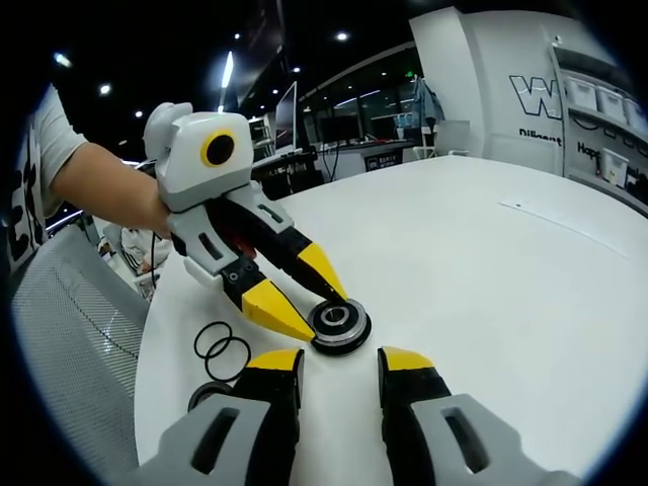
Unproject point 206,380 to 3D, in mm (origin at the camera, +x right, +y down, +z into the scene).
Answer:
(-98, 101, 121)

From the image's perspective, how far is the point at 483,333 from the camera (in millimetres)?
115

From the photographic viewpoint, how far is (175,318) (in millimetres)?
192

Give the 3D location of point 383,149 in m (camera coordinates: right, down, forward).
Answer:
(0.497, -0.999, 1.950)

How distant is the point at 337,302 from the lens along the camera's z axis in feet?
0.49

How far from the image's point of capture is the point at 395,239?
256 millimetres

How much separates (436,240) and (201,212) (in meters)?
0.24

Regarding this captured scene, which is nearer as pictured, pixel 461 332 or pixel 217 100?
pixel 461 332

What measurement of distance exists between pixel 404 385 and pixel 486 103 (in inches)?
98.61

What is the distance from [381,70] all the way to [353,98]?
888mm

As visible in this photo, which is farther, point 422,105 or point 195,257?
point 422,105

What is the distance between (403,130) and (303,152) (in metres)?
2.11

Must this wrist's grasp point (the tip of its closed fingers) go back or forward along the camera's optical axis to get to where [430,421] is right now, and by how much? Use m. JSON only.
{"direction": "back", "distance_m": 0.084}

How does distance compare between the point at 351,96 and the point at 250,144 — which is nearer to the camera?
the point at 250,144

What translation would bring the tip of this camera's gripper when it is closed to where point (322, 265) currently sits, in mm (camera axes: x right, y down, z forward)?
(-12, -50, 24)

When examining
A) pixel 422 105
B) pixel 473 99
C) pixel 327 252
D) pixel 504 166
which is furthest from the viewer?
pixel 422 105

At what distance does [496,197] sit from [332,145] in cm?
244.4

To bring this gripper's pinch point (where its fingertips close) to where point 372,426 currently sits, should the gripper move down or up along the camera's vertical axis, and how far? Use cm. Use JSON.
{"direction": "down", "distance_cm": 3.3}

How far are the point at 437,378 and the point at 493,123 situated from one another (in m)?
2.51

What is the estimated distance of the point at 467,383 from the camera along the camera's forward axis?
8.9 centimetres

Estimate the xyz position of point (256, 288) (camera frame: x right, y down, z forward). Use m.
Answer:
(-0.045, 0.023, 0.119)

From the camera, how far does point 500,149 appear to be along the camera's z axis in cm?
76.0

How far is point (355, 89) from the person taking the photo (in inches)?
133.63

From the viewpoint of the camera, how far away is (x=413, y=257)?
0.21 metres

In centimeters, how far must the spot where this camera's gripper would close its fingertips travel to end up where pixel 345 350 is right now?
0.6

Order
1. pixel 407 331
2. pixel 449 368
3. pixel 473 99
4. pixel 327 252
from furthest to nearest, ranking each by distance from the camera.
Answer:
pixel 473 99
pixel 327 252
pixel 407 331
pixel 449 368

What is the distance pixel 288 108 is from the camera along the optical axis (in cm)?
64.6
